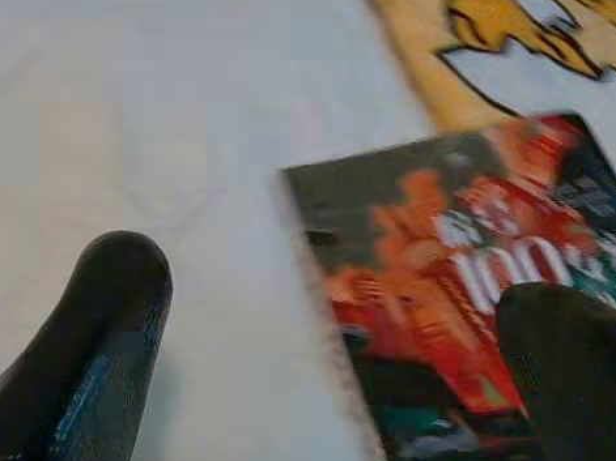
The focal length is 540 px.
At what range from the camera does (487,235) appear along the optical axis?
22.0cm

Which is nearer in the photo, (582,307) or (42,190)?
(582,307)

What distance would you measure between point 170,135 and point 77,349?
17.4cm

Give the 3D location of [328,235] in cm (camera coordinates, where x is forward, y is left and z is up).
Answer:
(21.3, -0.8, -0.2)

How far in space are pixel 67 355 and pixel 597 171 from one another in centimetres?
23.8

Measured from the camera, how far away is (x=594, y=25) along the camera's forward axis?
1.276 feet

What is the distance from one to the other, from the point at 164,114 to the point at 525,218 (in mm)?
162

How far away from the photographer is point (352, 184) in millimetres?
228

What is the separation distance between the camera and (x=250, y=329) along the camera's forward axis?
184 mm

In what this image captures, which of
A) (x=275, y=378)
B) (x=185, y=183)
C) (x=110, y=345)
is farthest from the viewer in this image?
(x=185, y=183)

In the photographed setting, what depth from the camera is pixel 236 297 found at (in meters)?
0.190

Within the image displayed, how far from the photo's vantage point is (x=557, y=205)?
0.750 feet

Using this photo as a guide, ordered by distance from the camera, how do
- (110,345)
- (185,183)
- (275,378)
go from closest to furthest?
(110,345), (275,378), (185,183)

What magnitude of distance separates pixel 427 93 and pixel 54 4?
19.5 cm

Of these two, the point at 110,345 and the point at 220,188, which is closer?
the point at 110,345

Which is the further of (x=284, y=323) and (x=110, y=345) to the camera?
(x=284, y=323)

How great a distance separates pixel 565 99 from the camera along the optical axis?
309 millimetres

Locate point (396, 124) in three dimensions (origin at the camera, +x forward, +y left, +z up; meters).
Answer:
(0.270, -0.044, 0.053)

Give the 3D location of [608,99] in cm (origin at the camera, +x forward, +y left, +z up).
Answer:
(32.3, -18.0, 7.8)

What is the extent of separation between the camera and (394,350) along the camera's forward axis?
0.190 meters

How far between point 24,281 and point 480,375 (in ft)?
0.525

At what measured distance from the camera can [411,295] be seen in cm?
20.2

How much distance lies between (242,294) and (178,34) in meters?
0.154
